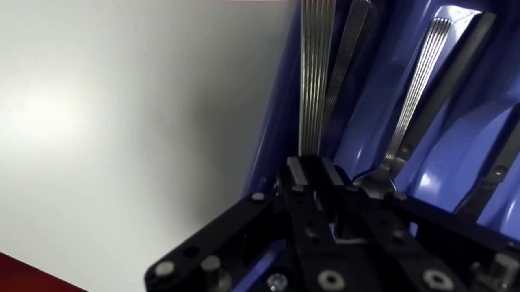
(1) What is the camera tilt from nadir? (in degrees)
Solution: 24 deg.
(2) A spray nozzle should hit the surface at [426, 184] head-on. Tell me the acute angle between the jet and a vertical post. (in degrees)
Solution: 10 deg.
